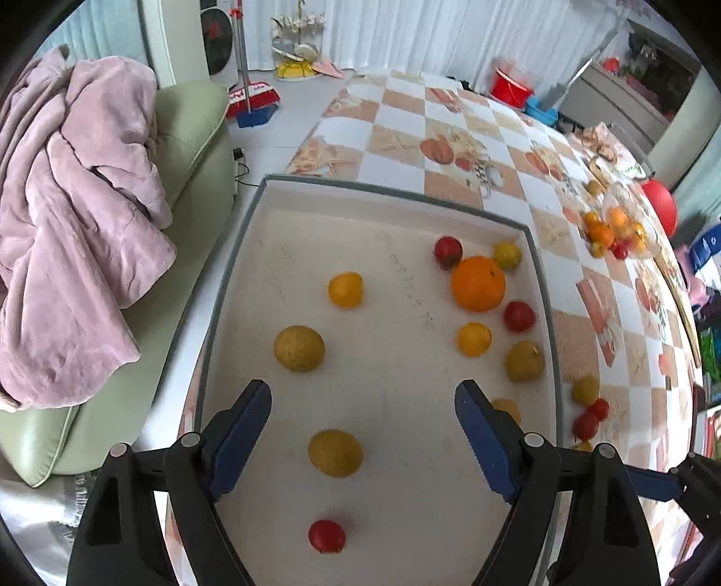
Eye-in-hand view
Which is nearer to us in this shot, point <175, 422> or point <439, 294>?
Point <439, 294>.
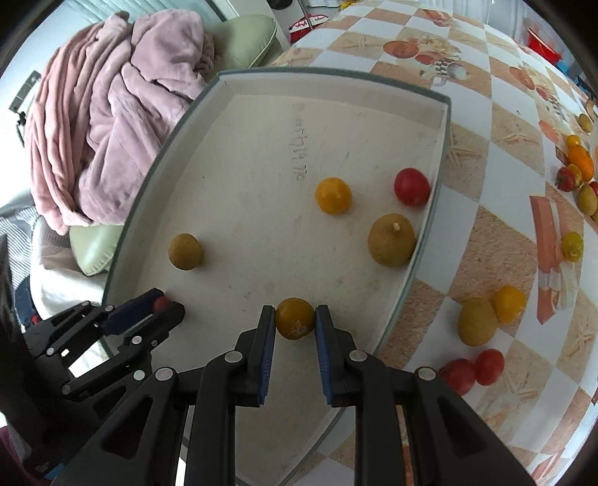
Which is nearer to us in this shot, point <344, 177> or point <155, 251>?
Point <344, 177>.
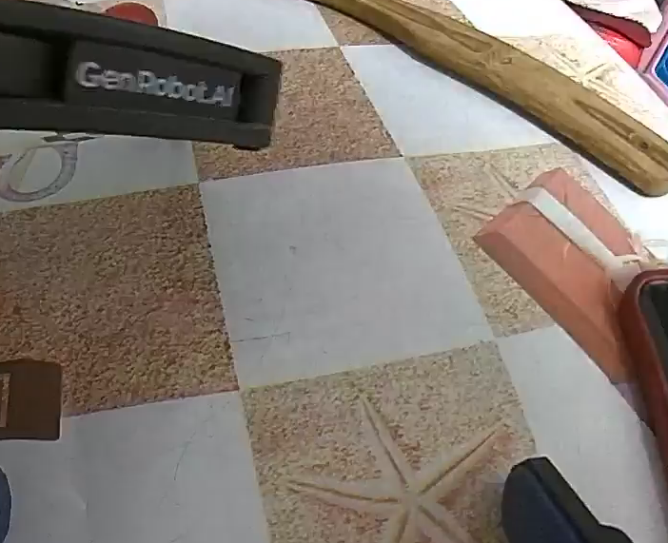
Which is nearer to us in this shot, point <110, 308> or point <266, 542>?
Point <266, 542>.
